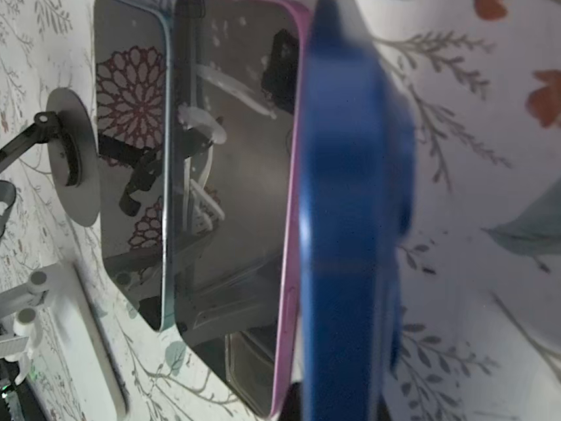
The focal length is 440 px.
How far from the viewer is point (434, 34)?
0.102 metres

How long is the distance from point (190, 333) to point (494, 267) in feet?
0.486

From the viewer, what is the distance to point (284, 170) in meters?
0.141

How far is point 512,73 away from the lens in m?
0.091

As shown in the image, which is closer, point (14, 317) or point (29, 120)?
point (14, 317)

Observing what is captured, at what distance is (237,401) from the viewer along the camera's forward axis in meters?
0.212

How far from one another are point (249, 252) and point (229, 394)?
0.081 m

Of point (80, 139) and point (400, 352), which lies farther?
point (80, 139)

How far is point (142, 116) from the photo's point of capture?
0.669 feet

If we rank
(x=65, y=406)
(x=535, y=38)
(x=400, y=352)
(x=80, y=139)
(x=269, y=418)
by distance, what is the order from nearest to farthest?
1. (x=535, y=38)
2. (x=400, y=352)
3. (x=269, y=418)
4. (x=80, y=139)
5. (x=65, y=406)

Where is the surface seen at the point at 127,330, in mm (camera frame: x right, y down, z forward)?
(-89, 65, 288)

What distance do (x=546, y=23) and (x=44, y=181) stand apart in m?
0.355

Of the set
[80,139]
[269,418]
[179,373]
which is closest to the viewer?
[269,418]

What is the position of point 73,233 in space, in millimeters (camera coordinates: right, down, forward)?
(-139, 12, 326)

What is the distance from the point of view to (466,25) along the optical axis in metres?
0.096

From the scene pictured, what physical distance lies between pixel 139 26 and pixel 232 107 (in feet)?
0.223

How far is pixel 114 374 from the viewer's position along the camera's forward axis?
12.52 inches

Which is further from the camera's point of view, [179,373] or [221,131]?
[179,373]

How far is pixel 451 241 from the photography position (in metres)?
0.112

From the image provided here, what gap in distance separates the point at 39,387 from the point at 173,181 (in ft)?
1.223

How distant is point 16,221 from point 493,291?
0.434 m

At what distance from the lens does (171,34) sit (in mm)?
173

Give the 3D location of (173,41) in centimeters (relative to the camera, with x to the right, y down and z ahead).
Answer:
(-4.1, -6.3, 17.2)
